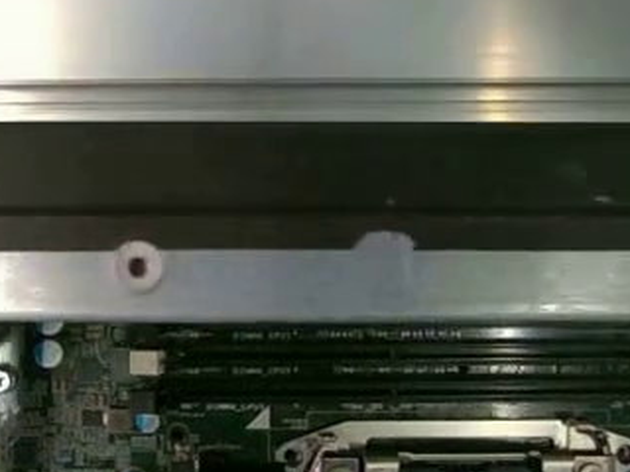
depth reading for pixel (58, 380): 0.21 m
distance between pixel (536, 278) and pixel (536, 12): 0.21 m
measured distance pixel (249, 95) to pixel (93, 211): 0.19 m
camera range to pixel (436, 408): 0.23 m
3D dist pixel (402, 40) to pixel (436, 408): 0.12 m
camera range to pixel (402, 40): 0.26 m
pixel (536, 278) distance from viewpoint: 0.08 m
